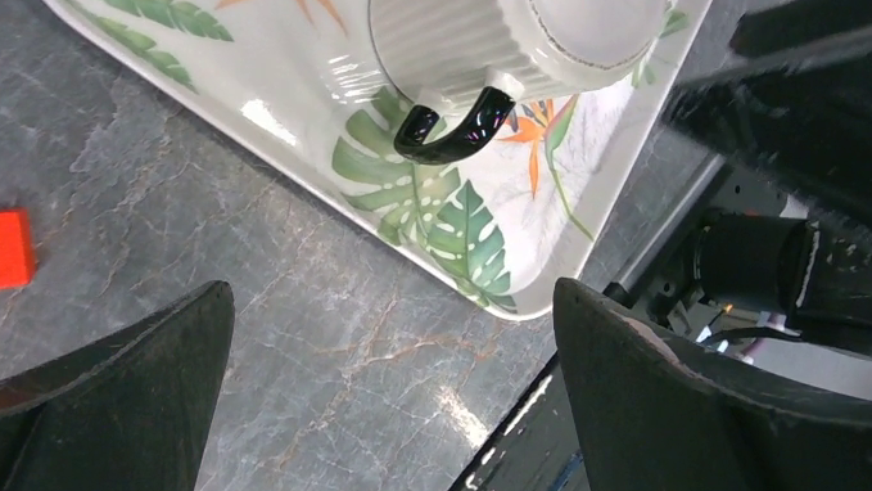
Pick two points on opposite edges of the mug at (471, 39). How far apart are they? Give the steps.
True size ~ 11.7 cm
Edges: (374, 39), (653, 39)
Size in pixels = 653 - 374 = 279 px
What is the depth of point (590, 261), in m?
0.347
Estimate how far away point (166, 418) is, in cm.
10.5
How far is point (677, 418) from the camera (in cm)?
8.3
